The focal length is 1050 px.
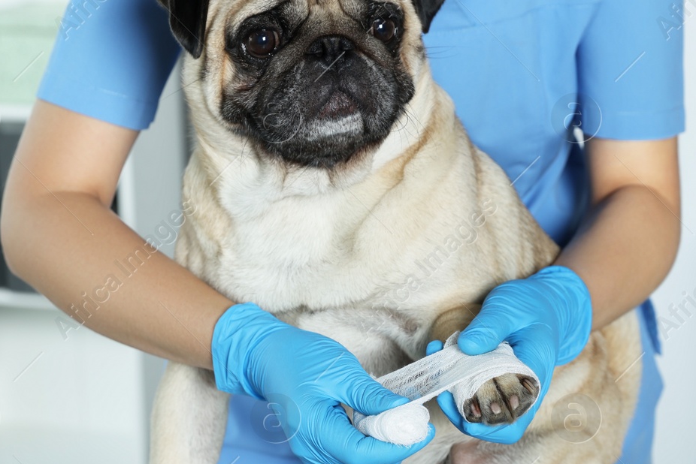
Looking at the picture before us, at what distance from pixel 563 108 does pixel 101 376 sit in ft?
8.24

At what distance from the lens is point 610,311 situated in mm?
1603

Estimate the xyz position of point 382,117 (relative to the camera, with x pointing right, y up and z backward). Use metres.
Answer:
(0.05, 0.15, -1.43)

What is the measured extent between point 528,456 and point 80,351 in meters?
2.66

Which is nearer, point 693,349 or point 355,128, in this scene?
point 355,128

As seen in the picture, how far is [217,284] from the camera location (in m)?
1.53

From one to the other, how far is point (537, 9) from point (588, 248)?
40 centimetres

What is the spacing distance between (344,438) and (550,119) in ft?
2.50

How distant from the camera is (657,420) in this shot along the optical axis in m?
3.65

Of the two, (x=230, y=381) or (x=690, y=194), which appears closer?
(x=230, y=381)

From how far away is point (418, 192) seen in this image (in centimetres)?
148

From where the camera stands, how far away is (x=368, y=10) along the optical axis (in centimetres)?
150

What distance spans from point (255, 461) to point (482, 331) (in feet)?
2.31

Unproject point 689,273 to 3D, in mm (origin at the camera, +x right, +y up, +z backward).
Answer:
(1158, -141, -3501)

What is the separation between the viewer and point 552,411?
154cm

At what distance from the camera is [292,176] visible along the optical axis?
1.50 meters

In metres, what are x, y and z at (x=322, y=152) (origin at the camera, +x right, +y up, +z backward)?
(-0.03, 0.11, -1.45)

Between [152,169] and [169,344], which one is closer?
[169,344]

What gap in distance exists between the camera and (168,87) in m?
3.38

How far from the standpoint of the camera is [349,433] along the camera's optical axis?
1270 millimetres

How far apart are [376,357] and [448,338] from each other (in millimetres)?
191
